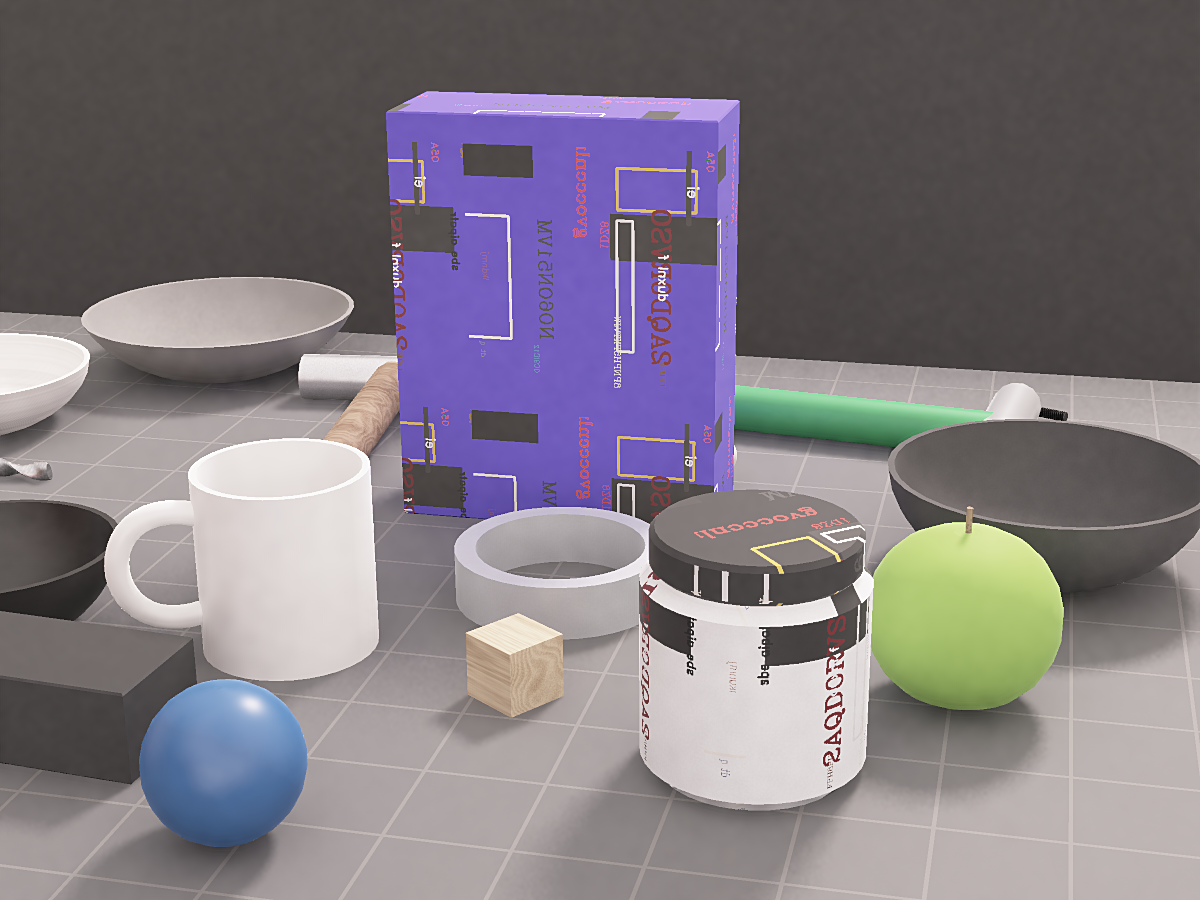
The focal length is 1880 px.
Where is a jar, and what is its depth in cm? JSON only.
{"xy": [754, 648], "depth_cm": 64.0}
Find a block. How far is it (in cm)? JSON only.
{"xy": [514, 664], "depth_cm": 73.0}
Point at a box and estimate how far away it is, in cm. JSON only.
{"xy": [564, 300], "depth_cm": 88.7}
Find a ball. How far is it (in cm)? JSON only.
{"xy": [223, 763], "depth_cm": 61.8}
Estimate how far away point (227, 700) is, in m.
0.630
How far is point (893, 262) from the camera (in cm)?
141.1
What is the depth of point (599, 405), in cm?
90.0
